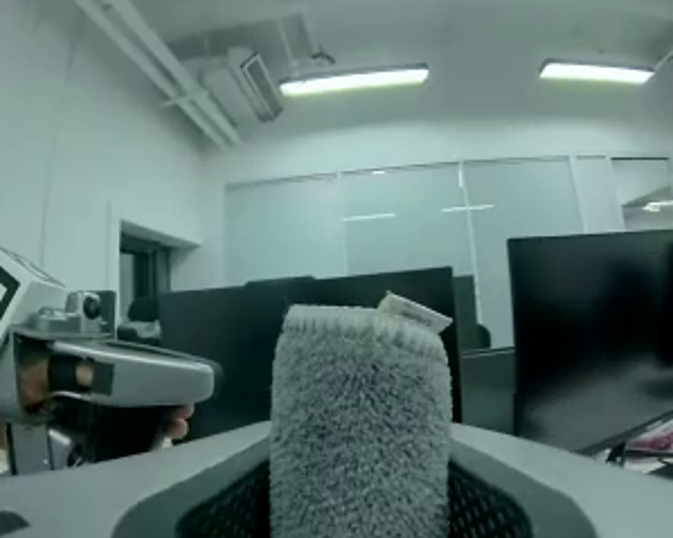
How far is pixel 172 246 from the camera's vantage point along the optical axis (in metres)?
3.190

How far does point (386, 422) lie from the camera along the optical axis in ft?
0.217

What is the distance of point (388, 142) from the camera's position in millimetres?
3134

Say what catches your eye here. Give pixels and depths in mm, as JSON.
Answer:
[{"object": "folded grey cloth", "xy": [356, 500], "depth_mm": 66}]

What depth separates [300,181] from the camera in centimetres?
322.3

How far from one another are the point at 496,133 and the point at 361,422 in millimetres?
3606

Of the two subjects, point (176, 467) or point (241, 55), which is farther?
point (241, 55)

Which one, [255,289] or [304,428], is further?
[255,289]

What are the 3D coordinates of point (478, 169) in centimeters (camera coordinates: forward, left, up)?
(302.0, -135.4, 94.6)

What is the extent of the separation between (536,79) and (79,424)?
13.716 feet

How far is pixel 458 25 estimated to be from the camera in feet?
8.772

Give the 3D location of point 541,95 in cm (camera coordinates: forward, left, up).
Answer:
(297.4, -214.0, 181.6)

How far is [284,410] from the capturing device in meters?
0.075

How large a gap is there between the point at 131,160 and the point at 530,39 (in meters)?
3.874

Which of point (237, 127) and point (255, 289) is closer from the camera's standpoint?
point (255, 289)

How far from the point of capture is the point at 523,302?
447 millimetres

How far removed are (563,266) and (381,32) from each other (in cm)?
323.8

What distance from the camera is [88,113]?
1.837 metres
